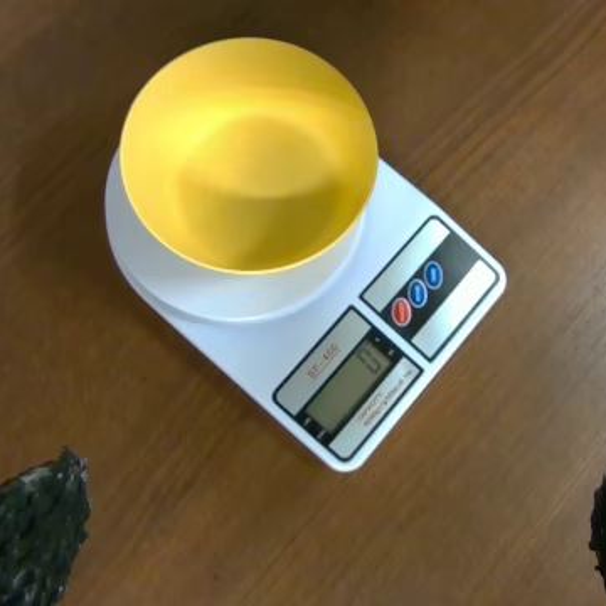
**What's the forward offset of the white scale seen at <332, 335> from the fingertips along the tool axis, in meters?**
0.195 m.

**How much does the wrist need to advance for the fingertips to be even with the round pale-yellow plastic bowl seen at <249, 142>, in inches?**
9.3 in.

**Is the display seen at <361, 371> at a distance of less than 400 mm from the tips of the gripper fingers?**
Yes.

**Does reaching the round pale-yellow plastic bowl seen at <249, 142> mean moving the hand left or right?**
Left.

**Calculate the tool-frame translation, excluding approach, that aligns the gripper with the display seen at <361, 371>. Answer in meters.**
0.007 m to the right, 0.096 m down.

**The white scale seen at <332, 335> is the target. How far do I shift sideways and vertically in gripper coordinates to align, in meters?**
0.009 m to the left, 0.078 m down.

